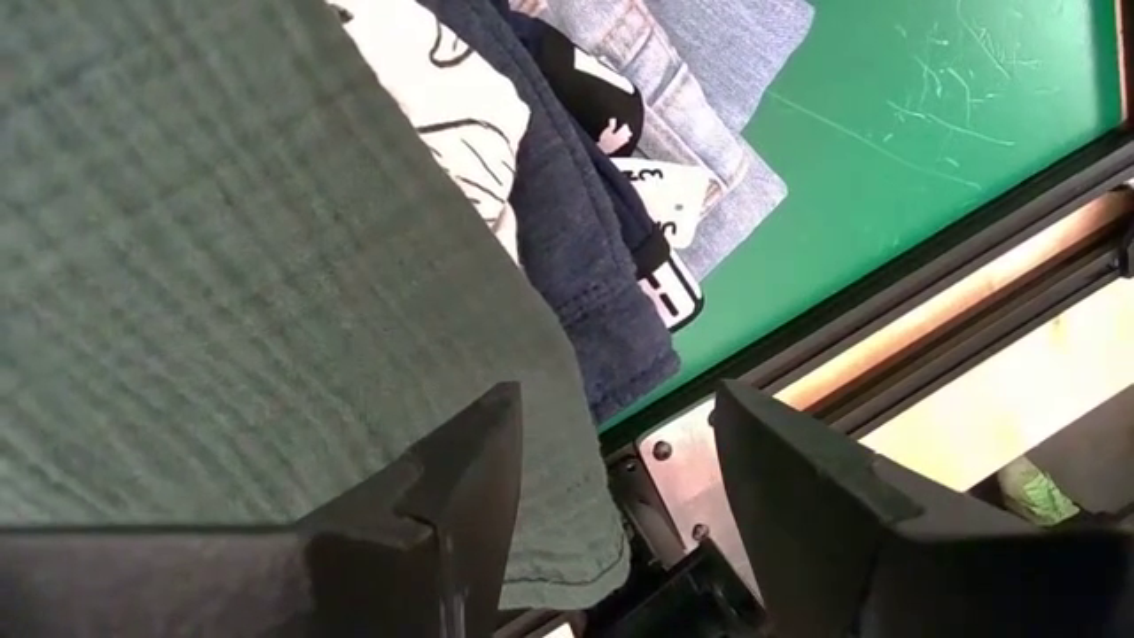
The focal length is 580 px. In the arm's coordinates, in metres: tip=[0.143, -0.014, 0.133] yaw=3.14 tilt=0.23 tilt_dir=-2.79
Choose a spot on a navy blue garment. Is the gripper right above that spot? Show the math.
Navy blue garment: pixel (585, 266)
Where the gripper would land: (553, 324)
Error right in the picture ~ 0.010 m
Error up in the picture ~ 0.017 m
Picture right, in the arm's axes = (cos(yaw), sin(yaw)) = (cos(3.14), sin(3.14)) = (-1.000, 0.002)
Picture up, in the arm's axes = (-sin(yaw), cos(yaw)) = (-0.002, -1.000)
Move = error right * picture right + error up * picture up = 0.010 * (-1.000, 0.002) + 0.017 * (-0.002, -1.000) = (-0.010, -0.017) m
Target = tip + move = (0.143, -0.014) + (-0.010, -0.017) = (0.133, -0.031) m
Distance to move = sqrt((-0.010)**2 + (-0.017)**2) = 0.01972 m
Lined up (within 0.02 m)? 0.01972 < 0.02, so yes
